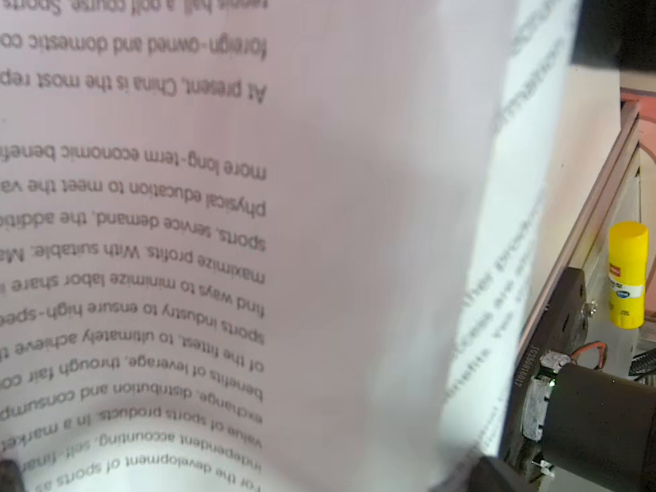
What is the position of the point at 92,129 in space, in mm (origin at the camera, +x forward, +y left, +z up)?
(83, 48, 22)

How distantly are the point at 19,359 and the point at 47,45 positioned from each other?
0.059 meters

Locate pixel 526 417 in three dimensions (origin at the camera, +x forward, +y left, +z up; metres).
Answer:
(0.307, -0.117, -0.098)

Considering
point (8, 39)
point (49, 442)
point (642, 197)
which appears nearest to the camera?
point (8, 39)

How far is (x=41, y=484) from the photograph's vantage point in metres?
0.091

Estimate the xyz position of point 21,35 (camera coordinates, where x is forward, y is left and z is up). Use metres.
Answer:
(0.071, 0.056, 0.036)

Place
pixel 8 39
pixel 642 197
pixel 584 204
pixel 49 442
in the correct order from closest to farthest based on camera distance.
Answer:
pixel 8 39, pixel 49 442, pixel 584 204, pixel 642 197

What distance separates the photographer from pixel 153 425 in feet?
0.354

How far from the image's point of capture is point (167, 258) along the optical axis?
0.102 meters

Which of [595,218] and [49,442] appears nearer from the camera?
[49,442]

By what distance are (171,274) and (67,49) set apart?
5.1cm

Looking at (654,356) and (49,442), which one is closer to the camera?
(49,442)

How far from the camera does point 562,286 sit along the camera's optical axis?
0.359 meters

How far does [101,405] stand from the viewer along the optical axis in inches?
3.87

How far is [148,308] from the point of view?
0.334 feet

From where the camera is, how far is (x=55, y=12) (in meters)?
0.074

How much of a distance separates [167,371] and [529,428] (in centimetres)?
26.5

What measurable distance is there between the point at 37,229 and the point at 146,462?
0.205 ft

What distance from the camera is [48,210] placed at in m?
0.082

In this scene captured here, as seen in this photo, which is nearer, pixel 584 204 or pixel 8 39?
pixel 8 39

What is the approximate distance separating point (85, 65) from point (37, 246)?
35 mm

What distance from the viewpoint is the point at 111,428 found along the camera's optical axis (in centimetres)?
10.1
